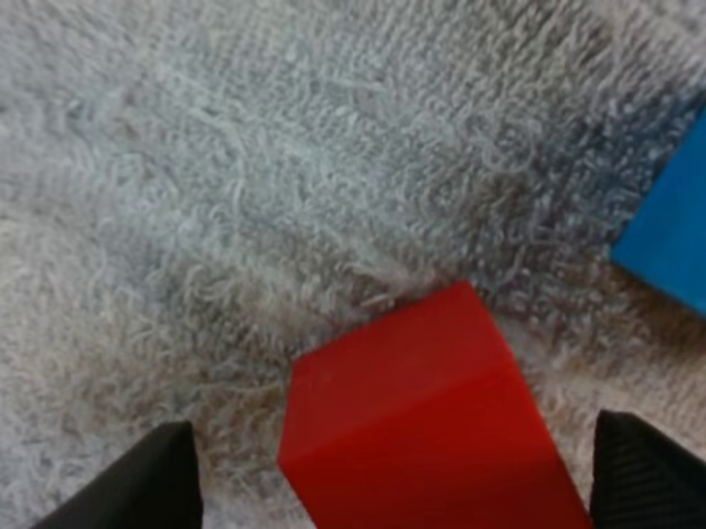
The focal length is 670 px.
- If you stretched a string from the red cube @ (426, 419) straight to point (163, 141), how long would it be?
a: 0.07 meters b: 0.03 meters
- a
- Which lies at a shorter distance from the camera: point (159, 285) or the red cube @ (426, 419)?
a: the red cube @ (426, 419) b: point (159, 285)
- a
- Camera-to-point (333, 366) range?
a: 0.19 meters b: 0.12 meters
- b
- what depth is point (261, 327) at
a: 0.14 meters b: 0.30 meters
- a
